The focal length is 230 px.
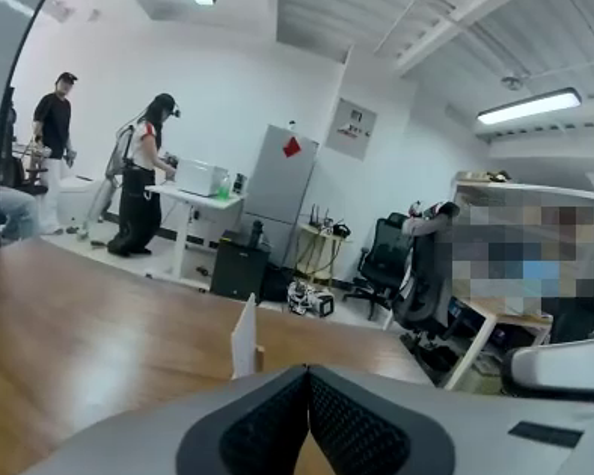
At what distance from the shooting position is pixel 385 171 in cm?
266.9

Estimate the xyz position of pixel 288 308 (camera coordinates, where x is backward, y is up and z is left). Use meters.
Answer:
(-1.892, -0.606, 0.074)

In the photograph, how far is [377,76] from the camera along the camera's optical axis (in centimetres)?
242.2

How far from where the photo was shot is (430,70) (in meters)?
2.284

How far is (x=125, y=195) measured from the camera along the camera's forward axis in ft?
5.899

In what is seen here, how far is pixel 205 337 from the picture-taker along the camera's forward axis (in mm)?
368

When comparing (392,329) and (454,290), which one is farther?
(392,329)

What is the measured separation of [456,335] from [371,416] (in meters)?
1.762

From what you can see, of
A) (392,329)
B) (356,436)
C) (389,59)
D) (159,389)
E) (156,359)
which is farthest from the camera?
(389,59)

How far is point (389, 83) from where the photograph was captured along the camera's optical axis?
8.066 feet

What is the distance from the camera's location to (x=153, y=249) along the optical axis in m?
2.282

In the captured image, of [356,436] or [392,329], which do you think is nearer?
[356,436]

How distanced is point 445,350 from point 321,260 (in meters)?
1.592

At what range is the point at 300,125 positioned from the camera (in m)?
2.636

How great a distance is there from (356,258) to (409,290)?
1305 mm

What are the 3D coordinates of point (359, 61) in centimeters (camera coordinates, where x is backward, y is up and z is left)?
(-236.0, 217.9, -73.9)

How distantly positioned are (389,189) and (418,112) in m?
1.227

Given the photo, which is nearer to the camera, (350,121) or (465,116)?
(350,121)

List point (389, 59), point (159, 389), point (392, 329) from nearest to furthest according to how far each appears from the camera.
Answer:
point (159, 389) < point (392, 329) < point (389, 59)

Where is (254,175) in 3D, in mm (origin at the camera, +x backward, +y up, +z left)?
(-2097, 581, 404)

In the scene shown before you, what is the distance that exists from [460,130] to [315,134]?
7.567ft

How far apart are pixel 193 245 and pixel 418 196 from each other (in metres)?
3.034

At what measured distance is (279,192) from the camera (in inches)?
86.46
